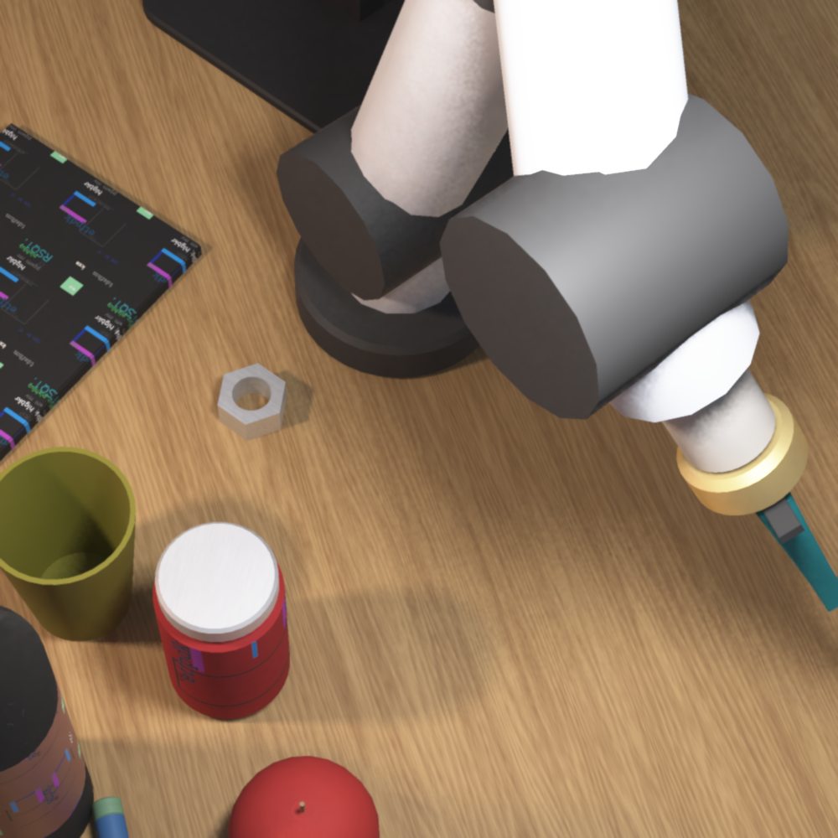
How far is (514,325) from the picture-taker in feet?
2.677

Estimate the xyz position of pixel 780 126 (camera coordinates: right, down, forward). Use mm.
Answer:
(249, -201, 1327)

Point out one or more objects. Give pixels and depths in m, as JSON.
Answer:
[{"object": "cup", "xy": [69, 538], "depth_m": 1.133}, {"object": "jar", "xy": [222, 619], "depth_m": 0.999}]

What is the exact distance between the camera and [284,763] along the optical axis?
1026 millimetres

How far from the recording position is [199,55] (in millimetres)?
1340

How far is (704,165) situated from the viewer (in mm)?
792

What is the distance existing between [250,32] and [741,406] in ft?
1.956

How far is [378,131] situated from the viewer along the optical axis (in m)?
1.038

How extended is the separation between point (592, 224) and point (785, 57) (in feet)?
2.090

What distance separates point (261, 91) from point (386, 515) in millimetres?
331

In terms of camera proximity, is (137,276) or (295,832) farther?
(137,276)

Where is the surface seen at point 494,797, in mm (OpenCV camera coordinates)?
(43, 212, 1084)

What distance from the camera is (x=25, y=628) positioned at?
914 millimetres

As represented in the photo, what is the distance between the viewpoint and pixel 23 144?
1288 mm

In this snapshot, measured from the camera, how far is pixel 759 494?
902mm

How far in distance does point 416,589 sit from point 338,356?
164 millimetres

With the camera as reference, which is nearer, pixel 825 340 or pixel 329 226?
pixel 329 226
